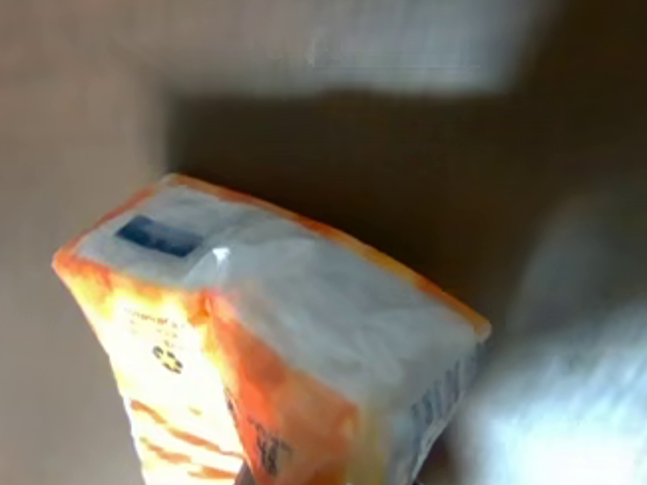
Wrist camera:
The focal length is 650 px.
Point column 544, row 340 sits 8.3cm from the camera.
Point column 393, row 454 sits 6.6cm from the camera.
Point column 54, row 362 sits 14.7cm from the camera.
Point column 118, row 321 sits 8.9cm from the camera.
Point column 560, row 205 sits 7.2cm from the camera.
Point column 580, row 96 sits 6.5cm from the camera.
